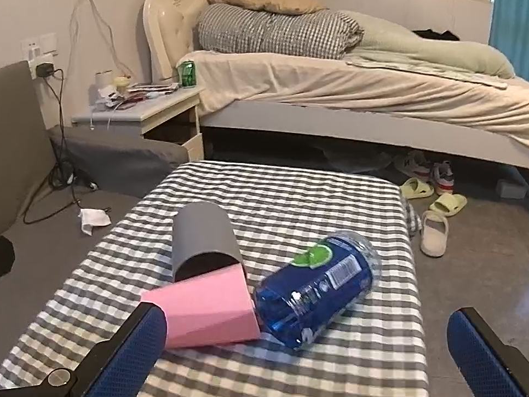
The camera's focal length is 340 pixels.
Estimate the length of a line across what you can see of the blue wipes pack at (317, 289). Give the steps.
Actual size: about 6.2 cm
Opposite edges: (291, 261), (340, 314)
Size in pixels = sqrt((340 - 291)^2 + (314 - 261)^2) = 72 px
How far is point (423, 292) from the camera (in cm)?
104.5
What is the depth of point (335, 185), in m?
0.555
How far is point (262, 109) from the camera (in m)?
1.513
